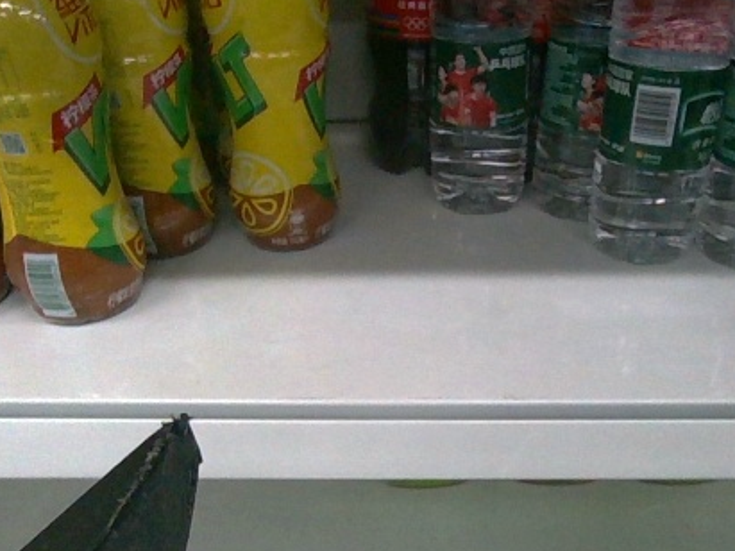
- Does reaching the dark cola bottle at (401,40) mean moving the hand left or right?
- Left, that's it.
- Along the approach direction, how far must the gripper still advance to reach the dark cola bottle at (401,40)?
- The dark cola bottle at (401,40): 42.7 centimeters.
